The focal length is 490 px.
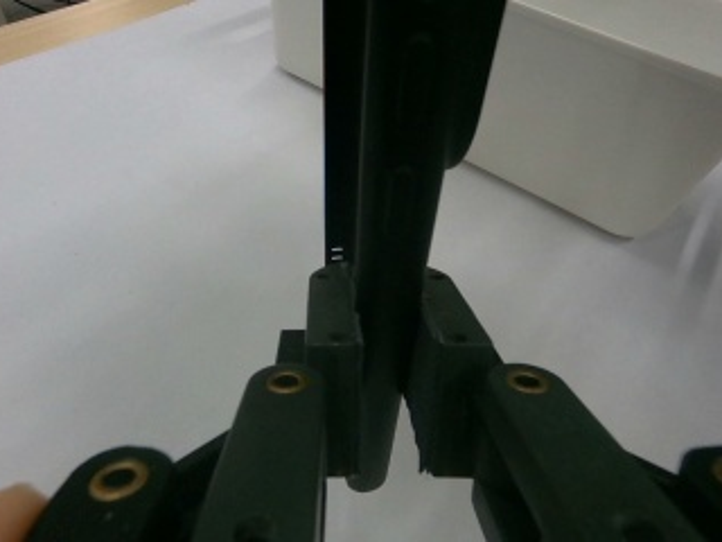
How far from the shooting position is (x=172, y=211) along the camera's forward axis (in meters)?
0.246

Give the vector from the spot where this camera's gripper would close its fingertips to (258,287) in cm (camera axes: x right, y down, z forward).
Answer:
(-5.1, 0.0, 10.9)

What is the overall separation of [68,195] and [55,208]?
1.1cm

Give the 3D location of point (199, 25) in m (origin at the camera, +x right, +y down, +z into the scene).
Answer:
(-0.128, -0.194, 0.380)

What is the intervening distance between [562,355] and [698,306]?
8.9cm

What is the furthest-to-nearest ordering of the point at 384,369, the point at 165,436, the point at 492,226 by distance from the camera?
the point at 492,226, the point at 165,436, the point at 384,369

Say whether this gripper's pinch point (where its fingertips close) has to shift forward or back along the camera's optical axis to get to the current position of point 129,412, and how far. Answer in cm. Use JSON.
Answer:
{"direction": "forward", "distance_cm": 6.3}

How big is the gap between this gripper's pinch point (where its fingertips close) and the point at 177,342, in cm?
11.8

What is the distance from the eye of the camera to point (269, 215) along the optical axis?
254mm

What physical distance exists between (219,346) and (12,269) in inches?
4.01

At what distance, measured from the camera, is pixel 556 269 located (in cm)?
25.8

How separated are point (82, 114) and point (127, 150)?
1.89 inches

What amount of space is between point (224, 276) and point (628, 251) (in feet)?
0.709

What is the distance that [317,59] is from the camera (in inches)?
12.43

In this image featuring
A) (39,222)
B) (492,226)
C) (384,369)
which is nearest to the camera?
(384,369)

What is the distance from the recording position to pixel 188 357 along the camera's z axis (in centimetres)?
19.5

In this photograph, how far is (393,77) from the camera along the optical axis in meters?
0.064

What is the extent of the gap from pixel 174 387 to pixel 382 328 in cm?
12.8

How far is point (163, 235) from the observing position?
0.234 metres

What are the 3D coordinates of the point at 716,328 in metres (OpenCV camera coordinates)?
(0.174, 0.028, 0.248)

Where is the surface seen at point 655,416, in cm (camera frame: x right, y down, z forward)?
(12.3, 6.1, 21.0)

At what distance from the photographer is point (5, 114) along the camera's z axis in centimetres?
27.7

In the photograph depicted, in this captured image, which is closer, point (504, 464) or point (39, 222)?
point (504, 464)

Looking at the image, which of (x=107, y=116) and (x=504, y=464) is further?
(x=107, y=116)

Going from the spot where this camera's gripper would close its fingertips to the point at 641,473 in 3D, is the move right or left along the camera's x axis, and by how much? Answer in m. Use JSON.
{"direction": "right", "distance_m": 0.028}

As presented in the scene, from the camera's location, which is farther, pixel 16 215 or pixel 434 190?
pixel 16 215

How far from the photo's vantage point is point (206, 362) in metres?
0.195
